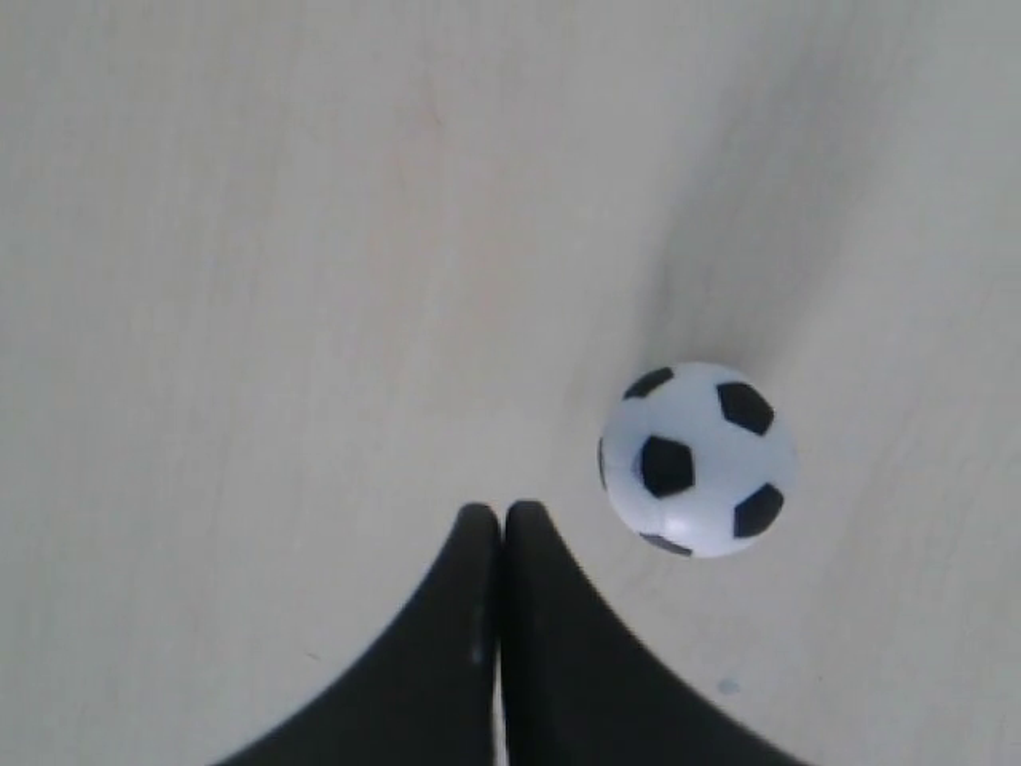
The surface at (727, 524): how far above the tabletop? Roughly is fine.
It's 35 millimeters up.
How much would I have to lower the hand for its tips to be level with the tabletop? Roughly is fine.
The tips are 45 millimeters up.
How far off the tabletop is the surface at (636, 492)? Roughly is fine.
It's 31 millimeters up.
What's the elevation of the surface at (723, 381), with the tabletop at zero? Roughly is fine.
It's 24 millimeters up.
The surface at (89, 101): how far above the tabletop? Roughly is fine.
Its height is 0 millimeters.
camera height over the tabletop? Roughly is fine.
It's 154 millimeters up.
